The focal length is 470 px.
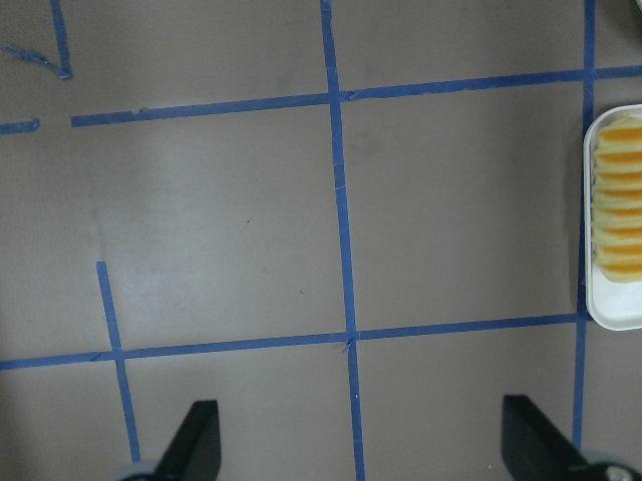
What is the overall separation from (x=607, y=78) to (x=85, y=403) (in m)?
0.619

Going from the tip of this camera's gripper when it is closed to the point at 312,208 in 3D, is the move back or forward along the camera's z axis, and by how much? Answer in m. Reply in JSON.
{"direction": "forward", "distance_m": 0.298}

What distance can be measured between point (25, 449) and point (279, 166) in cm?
42.4

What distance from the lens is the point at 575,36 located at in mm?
425

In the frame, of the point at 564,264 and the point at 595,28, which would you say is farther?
the point at 564,264

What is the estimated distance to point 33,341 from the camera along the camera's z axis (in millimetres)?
488

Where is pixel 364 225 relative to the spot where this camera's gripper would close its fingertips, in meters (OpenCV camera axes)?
(0.029, -0.072, 0.302)

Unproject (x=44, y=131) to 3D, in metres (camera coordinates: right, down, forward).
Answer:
(-0.263, -0.103, 0.440)

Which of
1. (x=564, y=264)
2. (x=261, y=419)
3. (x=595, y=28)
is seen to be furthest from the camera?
(x=261, y=419)

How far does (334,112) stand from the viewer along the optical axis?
439 mm

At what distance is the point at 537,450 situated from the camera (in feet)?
0.395

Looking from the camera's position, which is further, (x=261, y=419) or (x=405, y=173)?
(x=261, y=419)

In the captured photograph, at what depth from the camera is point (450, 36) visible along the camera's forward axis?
16.75 inches

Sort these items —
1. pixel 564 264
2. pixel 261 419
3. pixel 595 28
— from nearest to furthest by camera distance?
pixel 595 28 < pixel 564 264 < pixel 261 419

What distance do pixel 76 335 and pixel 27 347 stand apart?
5.6cm

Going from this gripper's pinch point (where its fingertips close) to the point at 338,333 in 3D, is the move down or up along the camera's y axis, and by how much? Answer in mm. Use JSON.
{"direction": "down", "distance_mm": 39}

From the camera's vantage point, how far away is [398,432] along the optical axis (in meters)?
0.509

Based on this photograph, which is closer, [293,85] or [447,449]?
[293,85]

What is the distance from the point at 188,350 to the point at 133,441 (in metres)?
0.128

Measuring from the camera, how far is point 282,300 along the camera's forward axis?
47.8 cm

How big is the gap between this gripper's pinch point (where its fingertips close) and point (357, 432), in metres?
0.382

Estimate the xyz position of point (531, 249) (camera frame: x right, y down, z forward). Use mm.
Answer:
(208, 8, 466)

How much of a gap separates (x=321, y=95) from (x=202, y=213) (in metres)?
0.162

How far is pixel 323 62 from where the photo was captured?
0.430 metres

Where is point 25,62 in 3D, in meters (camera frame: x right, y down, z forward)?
(-0.274, -0.164, 0.427)

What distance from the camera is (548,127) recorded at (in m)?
0.442

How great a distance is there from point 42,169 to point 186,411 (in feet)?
0.940
